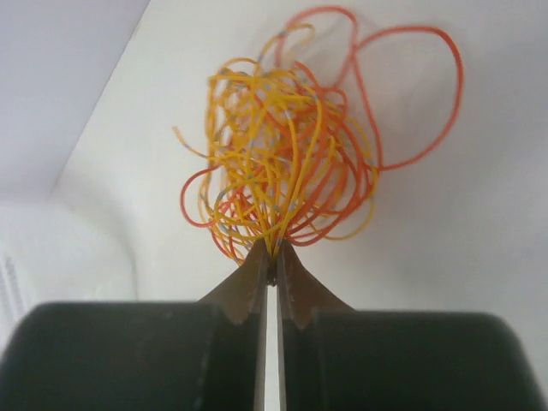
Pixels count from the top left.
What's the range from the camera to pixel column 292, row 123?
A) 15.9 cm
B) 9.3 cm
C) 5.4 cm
A
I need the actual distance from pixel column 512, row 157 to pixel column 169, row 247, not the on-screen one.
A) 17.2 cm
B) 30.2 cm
B
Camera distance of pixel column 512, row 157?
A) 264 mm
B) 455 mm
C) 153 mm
C
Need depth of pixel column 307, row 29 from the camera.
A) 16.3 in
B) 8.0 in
B
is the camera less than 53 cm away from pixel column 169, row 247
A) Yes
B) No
A
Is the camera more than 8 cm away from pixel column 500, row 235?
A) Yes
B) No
A
